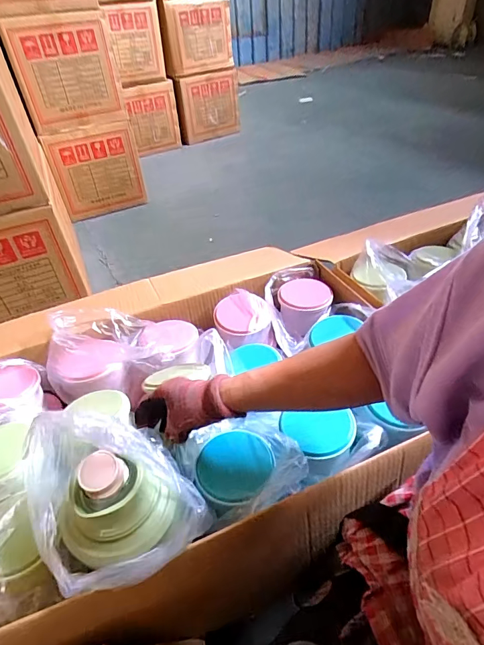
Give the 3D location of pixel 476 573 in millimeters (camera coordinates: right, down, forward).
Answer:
(119, 128, 200)

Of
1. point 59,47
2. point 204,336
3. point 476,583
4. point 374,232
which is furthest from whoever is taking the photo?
point 59,47

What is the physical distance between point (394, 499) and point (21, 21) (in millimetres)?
1689

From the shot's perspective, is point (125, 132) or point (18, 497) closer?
point (18, 497)

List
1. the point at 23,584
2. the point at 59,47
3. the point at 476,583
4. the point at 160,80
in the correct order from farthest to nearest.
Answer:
1. the point at 160,80
2. the point at 59,47
3. the point at 23,584
4. the point at 476,583

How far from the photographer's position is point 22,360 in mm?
650

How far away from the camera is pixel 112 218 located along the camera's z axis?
1.921 meters

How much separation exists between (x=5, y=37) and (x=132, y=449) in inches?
69.51

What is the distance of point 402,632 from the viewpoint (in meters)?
0.315

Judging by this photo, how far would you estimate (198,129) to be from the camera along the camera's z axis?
259.1 cm

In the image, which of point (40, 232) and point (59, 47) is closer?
point (40, 232)

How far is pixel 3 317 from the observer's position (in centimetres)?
122.3

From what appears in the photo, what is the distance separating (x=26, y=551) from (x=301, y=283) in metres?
0.592

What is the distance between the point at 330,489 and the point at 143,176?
1907 mm

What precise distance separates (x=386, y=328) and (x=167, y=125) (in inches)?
102.90

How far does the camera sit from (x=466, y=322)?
0.811ft

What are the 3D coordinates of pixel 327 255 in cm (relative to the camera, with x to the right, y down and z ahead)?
(22.3, -17.4, 102.4)

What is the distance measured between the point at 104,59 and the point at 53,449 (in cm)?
173.5

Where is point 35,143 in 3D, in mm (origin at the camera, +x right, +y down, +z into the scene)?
(-844, -734, 1606)

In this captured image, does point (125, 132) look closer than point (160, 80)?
Yes

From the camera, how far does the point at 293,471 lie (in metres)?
0.482

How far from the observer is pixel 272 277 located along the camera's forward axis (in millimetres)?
769

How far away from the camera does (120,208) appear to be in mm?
1956
